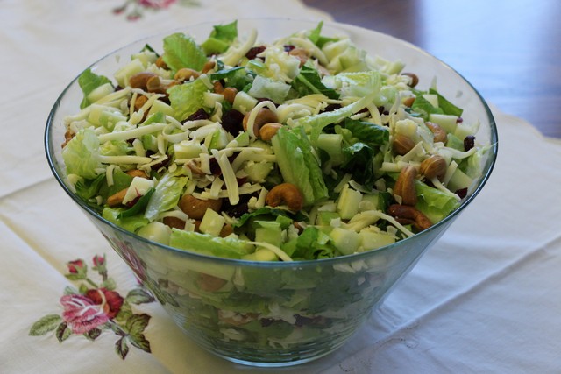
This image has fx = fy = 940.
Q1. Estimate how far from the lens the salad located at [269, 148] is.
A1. 53.4 centimetres

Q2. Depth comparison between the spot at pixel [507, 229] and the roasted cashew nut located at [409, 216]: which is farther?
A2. The spot at pixel [507, 229]

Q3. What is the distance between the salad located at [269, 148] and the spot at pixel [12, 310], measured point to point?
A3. 21.5 centimetres

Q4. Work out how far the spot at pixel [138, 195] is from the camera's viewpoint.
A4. 52.0 centimetres

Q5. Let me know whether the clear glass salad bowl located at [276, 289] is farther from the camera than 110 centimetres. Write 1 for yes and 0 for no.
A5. 0

